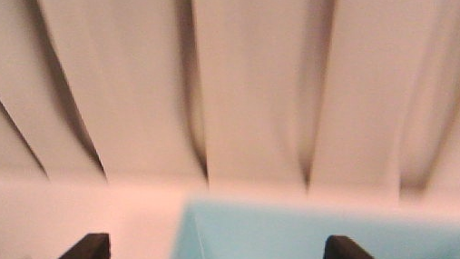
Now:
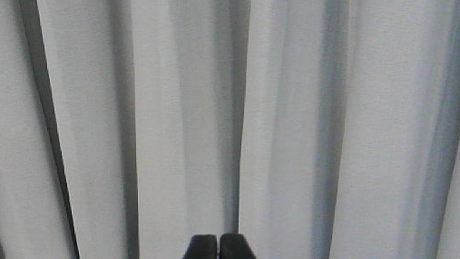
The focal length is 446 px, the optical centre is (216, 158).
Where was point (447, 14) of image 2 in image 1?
out of view
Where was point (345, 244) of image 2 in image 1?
[360, 5]
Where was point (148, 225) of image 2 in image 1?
out of view
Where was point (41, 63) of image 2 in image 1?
out of view
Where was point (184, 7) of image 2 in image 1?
out of view
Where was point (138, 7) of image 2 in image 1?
out of view
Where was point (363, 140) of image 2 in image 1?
out of view
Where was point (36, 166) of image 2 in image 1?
out of view
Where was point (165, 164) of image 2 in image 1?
out of view
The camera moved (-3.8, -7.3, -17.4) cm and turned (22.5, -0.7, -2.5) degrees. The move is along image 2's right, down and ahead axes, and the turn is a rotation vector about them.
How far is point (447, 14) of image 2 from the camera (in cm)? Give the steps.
In image 1: out of view, so can't triangulate
Depth ≈ 43.6 cm
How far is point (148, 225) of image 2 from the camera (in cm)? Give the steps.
In image 1: out of view, so can't triangulate
Depth ≈ 56.0 cm
